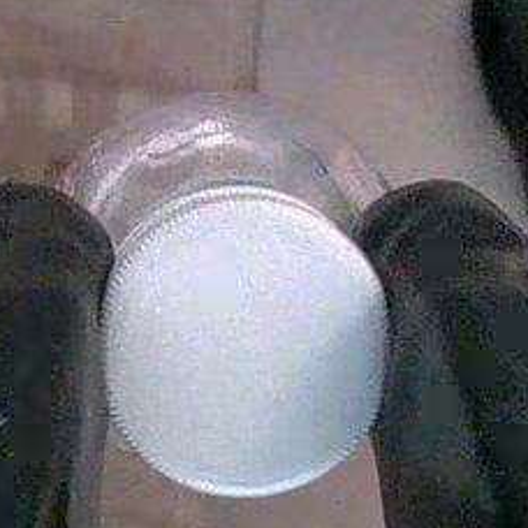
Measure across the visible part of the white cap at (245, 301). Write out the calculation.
Actual size ≈ 3.0 cm
Edges: (245, 188), (245, 496)
Apparent size = 496 − 188 = 308 px
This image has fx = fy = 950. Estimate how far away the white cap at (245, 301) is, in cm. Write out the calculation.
Depth = focal length × actual size / apparent size = 950 × 3.0 / 308 = 9.3 cm
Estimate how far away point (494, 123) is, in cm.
60.8
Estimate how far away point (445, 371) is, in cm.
7.3
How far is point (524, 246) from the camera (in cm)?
8.6
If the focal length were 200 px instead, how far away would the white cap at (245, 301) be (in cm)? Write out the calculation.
Depth = focal length × actual size / apparent size = 200 × 3.0 / 308 = 1.9 cm
